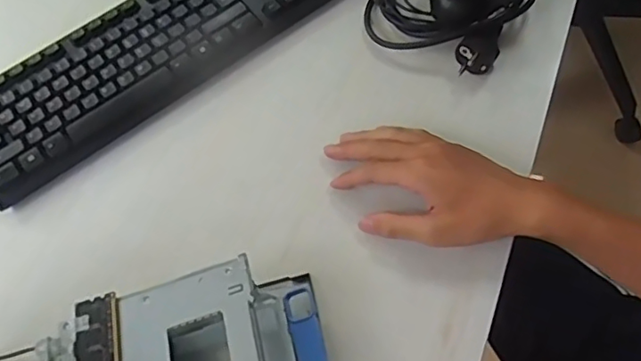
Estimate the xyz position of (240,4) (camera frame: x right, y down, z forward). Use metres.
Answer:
(-0.081, -0.180, 0.585)

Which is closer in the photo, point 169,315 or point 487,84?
point 169,315

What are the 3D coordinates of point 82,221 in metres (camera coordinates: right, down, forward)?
(-0.212, 0.036, 0.543)

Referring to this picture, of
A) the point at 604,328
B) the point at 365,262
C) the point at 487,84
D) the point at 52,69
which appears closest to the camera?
the point at 365,262

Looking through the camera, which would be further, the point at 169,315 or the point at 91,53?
the point at 91,53

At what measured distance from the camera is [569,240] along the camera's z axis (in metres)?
0.419

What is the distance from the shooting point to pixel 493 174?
0.434 m

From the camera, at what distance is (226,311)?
1.376 ft

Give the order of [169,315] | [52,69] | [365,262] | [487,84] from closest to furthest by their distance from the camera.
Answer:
1. [169,315]
2. [365,262]
3. [487,84]
4. [52,69]

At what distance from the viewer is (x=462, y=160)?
17.20 inches

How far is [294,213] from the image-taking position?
0.522m

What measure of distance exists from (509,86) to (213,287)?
317 mm

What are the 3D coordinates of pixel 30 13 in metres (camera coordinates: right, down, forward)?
(-0.328, -0.191, 0.678)

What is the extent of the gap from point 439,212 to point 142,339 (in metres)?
0.231

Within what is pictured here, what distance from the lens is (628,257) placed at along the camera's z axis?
0.408 meters

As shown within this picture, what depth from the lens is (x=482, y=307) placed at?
0.429 m

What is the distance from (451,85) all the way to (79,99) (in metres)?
0.354

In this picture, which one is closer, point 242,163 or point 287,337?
point 287,337

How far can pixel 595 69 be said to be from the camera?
1.288 m

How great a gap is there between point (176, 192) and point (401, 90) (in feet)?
0.757

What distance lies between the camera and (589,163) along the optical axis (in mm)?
1234

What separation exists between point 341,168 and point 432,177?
0.327ft

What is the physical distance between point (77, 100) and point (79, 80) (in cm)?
2.1
